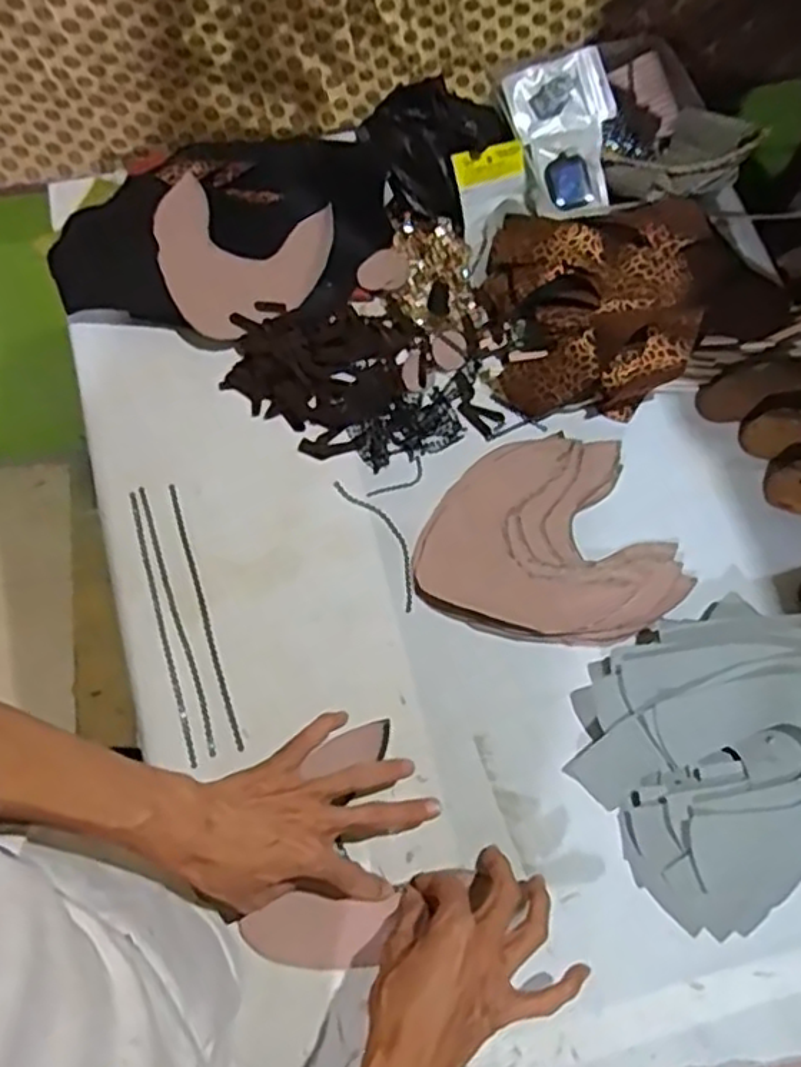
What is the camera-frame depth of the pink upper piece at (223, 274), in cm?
74.6
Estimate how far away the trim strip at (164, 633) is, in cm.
65.0
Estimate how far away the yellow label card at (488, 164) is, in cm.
73.6
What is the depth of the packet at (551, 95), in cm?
78.3
